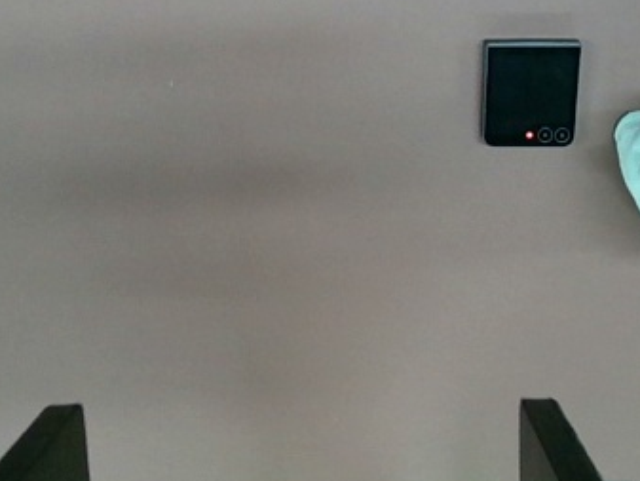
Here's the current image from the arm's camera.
> How wide is the black phone at x=530, y=76, so I know how far to open the claw in centimetres? Number only.
7.2
> Camera distance of the black phone at x=530, y=76 in centimetres? Number only.
56.7
